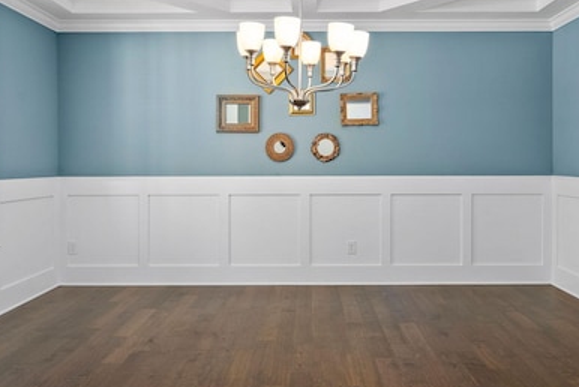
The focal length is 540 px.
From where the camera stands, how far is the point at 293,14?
474 centimetres

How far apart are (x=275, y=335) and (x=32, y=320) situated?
6.09 ft

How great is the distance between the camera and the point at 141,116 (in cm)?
522

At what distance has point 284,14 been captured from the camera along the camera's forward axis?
15.6ft

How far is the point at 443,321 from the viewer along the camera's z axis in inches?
155

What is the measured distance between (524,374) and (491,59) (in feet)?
10.3

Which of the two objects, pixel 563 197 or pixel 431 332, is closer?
pixel 431 332

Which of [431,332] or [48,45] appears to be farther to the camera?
[48,45]

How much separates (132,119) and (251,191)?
1.33 meters

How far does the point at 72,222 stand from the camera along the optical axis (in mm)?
5265

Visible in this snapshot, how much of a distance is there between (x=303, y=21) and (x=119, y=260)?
2841mm

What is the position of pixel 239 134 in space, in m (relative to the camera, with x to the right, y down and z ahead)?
(-0.47, -0.57, 5.18)

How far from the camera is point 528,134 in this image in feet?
16.5

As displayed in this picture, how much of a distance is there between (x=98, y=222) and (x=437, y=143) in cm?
332

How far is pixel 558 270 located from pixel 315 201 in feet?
7.71

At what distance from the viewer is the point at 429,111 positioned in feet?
16.7

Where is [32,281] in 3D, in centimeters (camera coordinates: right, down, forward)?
(-220, 75, 479)

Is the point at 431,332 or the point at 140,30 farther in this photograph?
the point at 140,30

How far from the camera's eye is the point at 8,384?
2977mm

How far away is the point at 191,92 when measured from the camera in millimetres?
5183

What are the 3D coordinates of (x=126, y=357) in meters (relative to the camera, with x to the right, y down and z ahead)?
(-0.97, 0.99, 3.35)
